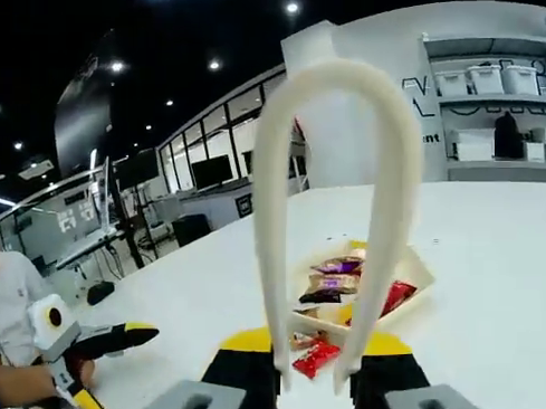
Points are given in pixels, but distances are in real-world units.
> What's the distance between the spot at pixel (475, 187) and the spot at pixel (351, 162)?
~1.82 m
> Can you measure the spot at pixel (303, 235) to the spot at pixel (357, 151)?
~2.05 m
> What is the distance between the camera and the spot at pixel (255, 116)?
~3.83 m
